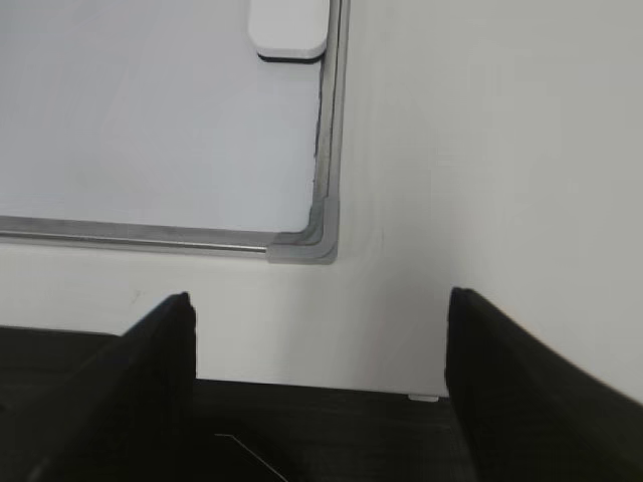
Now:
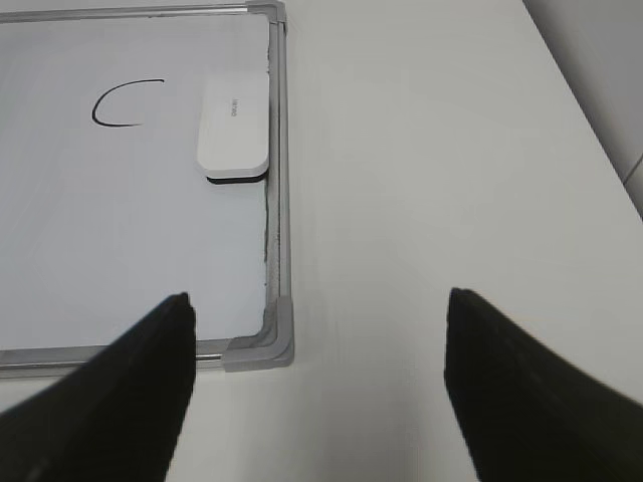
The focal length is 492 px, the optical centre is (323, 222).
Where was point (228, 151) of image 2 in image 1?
[283, 25]
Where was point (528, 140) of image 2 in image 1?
[626, 36]
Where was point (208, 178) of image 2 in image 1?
[260, 55]
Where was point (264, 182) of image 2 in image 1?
[320, 65]
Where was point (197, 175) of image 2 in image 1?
[249, 49]
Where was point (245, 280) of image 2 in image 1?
[293, 174]
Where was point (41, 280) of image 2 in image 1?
[92, 152]
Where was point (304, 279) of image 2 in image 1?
[353, 178]
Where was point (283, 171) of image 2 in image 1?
[342, 54]
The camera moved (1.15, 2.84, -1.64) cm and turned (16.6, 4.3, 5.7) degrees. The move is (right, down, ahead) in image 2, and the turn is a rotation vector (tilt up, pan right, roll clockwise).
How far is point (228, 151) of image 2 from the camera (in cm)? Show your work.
Same point in image 1: (283, 25)
Lens distortion: small
With the camera's turn undone = (283, 25) rotated by (-16.6, -4.3, -5.7) degrees = (238, 182)
Parallax in y = 182 − 151 = 31 px
Pixels from centre = 182 − 222 = -40 px
Depth = (focal length × move down − pixels from centre × move ahead) / parallax = (492 × 2.84 − (-40) × (-1.64)) / 31 = (1397.28 − 65.6) / 31 = 1331.68 / 31 = 43.0 cm
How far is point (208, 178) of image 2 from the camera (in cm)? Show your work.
Same point in image 1: (260, 55)
Lens distortion: small
With the camera's turn undone = (260, 55) rotated by (-16.6, -4.3, -5.7) degrees = (217, 211)
Parallax in y = 211 − 178 = 33 px
Pixels from centre = 211 − 222 = -11 px
Depth = (focal length × move down − pixels from centre × move ahead) / parallax = (492 × 2.84 − (-11) × (-1.64)) / 33 = (1397.28 − 18.04) / 33 = 1379.24 / 33 = 41.8 cm
